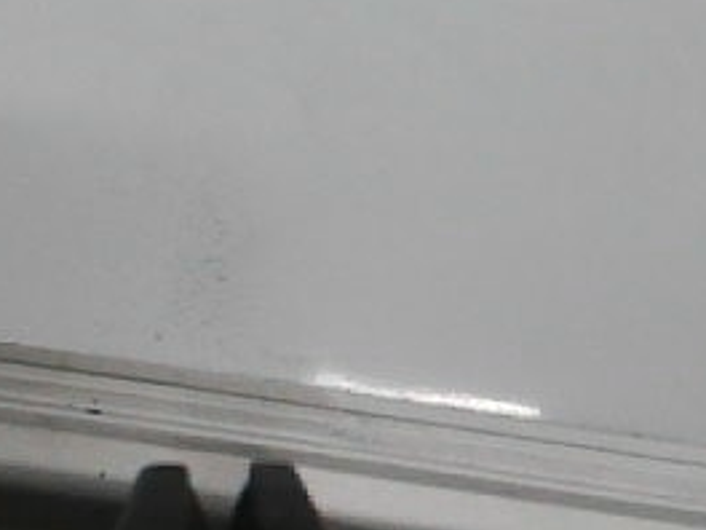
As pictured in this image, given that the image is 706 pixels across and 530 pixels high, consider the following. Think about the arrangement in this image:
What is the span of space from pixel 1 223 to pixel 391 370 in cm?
6.0

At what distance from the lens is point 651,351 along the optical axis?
0.195m

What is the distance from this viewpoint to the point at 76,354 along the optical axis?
18.8cm

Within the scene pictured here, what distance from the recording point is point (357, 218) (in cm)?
19.2

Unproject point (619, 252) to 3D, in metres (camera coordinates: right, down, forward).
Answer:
(0.038, -0.002, 0.195)

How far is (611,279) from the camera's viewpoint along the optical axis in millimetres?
195

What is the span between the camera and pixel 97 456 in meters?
0.188

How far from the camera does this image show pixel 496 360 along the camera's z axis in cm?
19.3

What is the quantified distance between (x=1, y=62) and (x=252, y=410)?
0.205ft

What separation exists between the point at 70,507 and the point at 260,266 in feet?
0.141

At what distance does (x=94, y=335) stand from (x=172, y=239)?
0.018m

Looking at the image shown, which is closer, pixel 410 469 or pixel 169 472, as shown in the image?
pixel 169 472

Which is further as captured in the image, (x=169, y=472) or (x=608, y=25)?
(x=608, y=25)

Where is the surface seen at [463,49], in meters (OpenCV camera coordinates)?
(0.016, -0.032, 0.194)

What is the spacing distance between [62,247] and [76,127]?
1.8cm

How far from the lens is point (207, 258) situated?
0.190 m

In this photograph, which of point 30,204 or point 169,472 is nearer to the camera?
point 169,472

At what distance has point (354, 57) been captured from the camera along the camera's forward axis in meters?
0.192

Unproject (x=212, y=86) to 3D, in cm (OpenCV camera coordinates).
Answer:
(-2.0, -2.6, 19.0)

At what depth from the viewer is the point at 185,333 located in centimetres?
19.0

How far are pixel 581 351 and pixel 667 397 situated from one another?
0.044 ft
